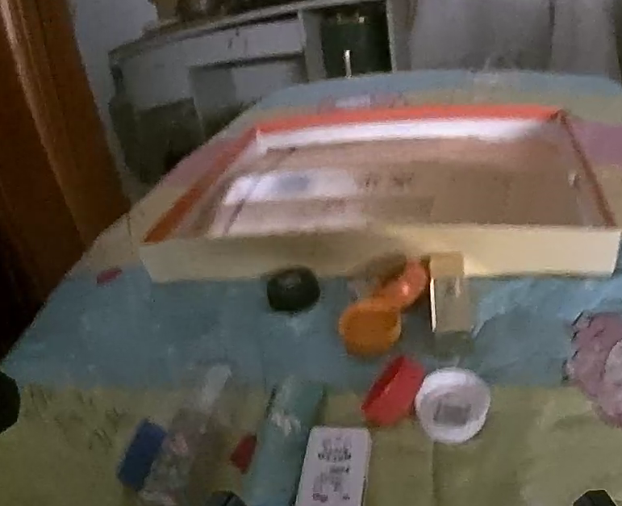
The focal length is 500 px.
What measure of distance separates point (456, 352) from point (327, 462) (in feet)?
0.276

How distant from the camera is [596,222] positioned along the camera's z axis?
0.897ft

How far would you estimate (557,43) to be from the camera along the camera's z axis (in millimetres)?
1360

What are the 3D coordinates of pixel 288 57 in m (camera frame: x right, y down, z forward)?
(-0.126, -0.838, 2.026)

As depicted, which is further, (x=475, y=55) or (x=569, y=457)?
(x=475, y=55)

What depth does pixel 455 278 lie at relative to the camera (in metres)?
0.246

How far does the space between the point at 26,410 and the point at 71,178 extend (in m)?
0.224

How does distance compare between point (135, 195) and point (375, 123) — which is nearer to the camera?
point (375, 123)

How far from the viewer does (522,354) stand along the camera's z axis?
213 millimetres

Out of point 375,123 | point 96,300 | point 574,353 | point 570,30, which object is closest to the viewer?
point 574,353

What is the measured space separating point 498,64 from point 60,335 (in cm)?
140.6

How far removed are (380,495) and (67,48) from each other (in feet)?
1.447

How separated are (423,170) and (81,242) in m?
0.306

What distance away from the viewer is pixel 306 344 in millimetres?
253

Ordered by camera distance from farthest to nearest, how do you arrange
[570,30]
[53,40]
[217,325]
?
[570,30] > [53,40] > [217,325]

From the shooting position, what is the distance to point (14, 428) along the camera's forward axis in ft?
0.820

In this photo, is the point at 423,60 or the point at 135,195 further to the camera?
the point at 135,195

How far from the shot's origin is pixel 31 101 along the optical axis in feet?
1.188

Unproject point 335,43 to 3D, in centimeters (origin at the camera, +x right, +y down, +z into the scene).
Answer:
(5.8, -82.0, 182.2)

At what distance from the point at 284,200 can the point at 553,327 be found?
0.225m

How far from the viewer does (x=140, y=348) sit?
0.284 meters

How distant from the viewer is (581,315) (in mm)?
225

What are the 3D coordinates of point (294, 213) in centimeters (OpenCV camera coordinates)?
(-1.3, -2.9, 36.6)
